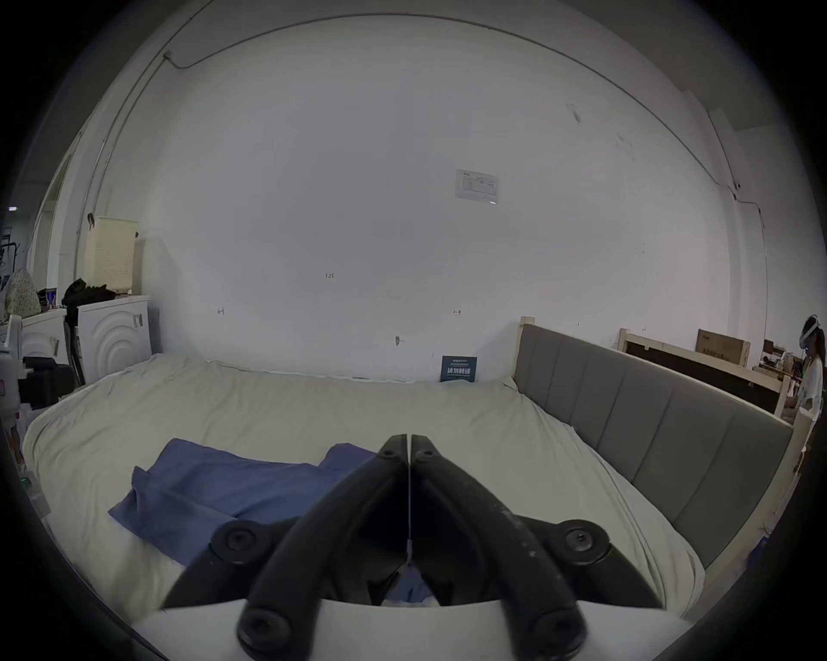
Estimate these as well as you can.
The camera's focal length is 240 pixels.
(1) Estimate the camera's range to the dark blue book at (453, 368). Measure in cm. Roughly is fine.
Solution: The dark blue book at (453, 368) lies at roughly 119 centimetres from the camera.
